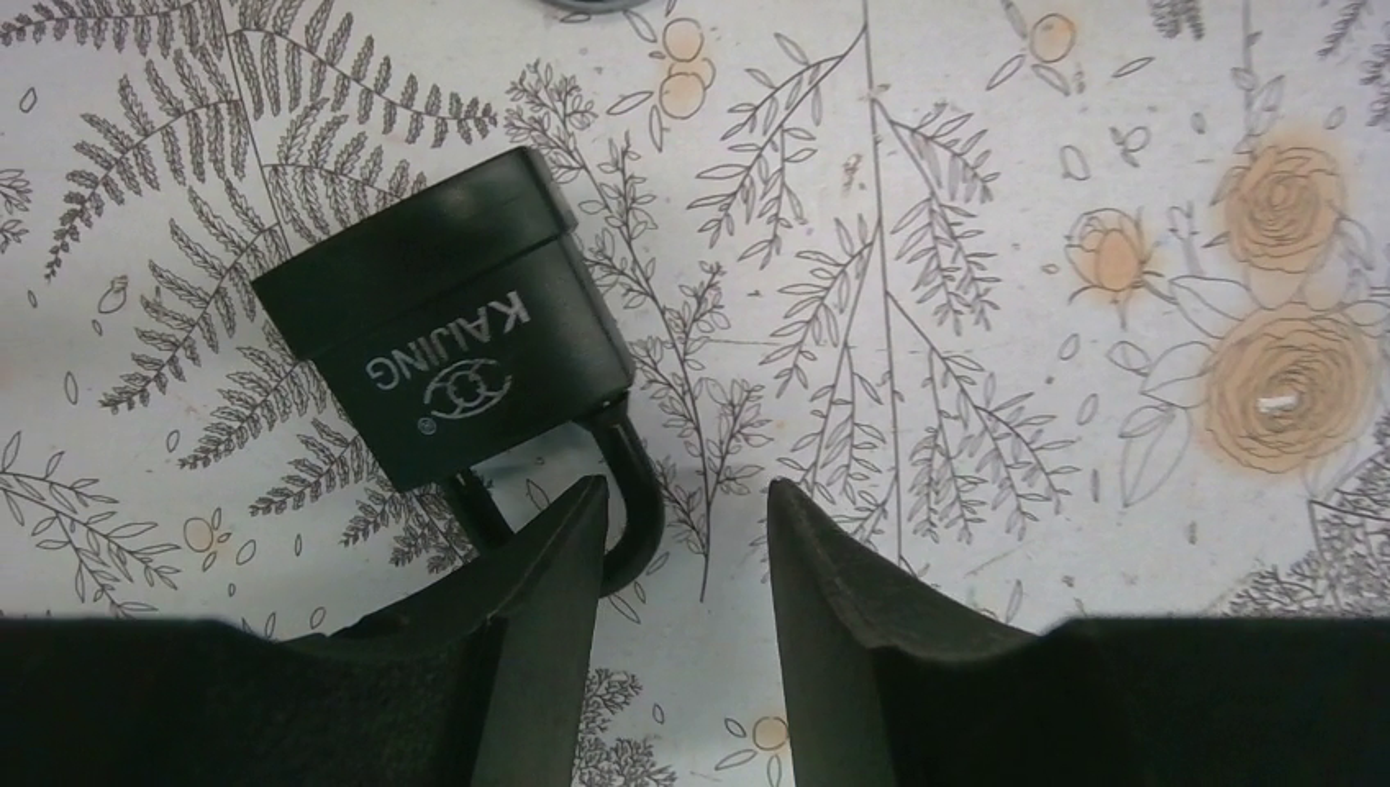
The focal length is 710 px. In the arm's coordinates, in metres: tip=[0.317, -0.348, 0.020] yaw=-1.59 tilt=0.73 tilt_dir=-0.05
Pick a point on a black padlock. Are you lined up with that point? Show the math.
Black padlock: pixel (441, 310)
Going straight down, the gripper lands at: (687, 477)
Error right in the image ≈ -0.044 m
Error up in the image ≈ 0.037 m
Image right, in the arm's axes = (cos(yaw), sin(yaw)) = (cos(-1.59), sin(-1.59)) = (-0.019, -1.000)
Image up, in the arm's axes = (-sin(yaw), cos(yaw)) = (1.000, -0.019)
Move = error right * image right + error up * image up = -0.044 * (-0.019, -1.000) + 0.037 * (1.000, -0.019) = (0.038, 0.043) m
Goal = tip + move = (0.317, -0.348) + (0.038, 0.043) = (0.355, -0.305) m
Length of the move = sqrt(0.038^2 + 0.043^2) = 0.057 m
Lined up (within 0.02 m)? 0.057 >= 0.02, so no
